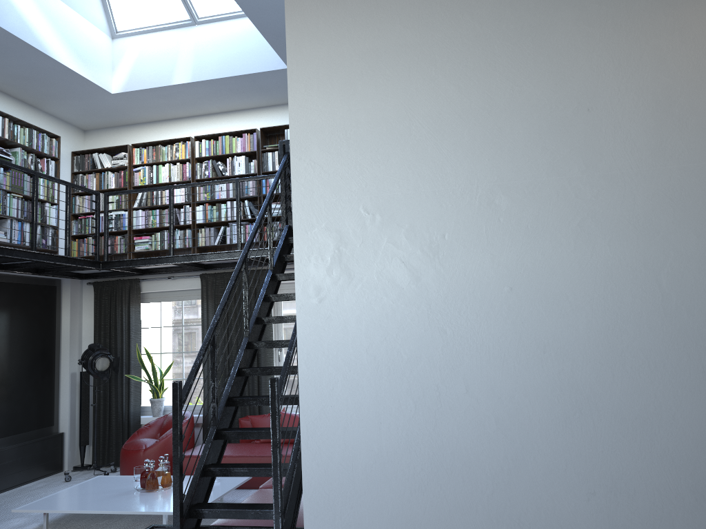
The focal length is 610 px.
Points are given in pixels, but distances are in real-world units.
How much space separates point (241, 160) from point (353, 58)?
504cm

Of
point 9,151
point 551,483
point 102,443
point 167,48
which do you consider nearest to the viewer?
point 551,483

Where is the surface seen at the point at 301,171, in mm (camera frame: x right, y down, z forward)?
(-240, -322, 2855)

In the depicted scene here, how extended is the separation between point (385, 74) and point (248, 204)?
5006 millimetres

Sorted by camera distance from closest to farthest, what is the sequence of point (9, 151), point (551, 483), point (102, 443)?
point (551, 483) → point (9, 151) → point (102, 443)

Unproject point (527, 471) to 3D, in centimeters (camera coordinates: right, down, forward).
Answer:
(70, 94, 247)

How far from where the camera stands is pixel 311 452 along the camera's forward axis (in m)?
2.67

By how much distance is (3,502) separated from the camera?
6300 mm

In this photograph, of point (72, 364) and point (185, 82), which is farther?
point (72, 364)

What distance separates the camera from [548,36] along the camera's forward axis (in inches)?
106

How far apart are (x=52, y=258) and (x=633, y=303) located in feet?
19.1

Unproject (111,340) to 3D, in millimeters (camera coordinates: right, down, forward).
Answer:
(-3156, 1315, 7978)

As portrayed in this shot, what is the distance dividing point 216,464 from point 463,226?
2.14m

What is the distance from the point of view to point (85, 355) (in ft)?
23.8

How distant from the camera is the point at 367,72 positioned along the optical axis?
2845mm

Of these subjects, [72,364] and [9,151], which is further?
[72,364]

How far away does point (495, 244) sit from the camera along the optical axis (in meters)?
2.62

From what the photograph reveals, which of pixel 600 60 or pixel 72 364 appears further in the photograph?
pixel 72 364

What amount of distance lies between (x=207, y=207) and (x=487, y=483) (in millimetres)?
5923

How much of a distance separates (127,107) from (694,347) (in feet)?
23.6

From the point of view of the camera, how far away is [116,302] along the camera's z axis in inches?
316

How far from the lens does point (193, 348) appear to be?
314 inches

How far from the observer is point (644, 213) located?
250 centimetres
